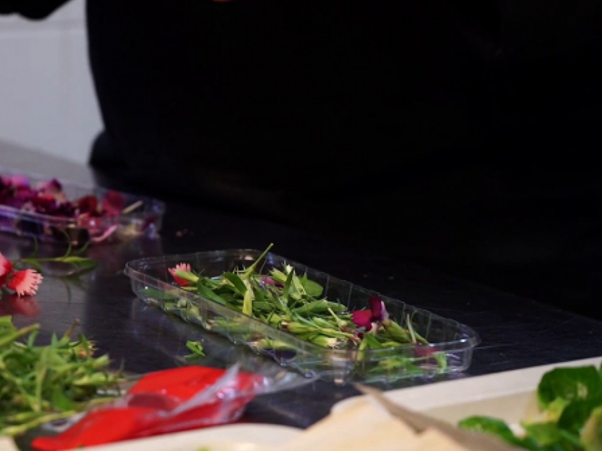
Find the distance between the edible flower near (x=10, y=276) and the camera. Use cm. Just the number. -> 82.7
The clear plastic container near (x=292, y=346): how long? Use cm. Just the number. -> 16.8
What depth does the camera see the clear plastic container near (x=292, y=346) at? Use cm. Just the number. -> 71.9
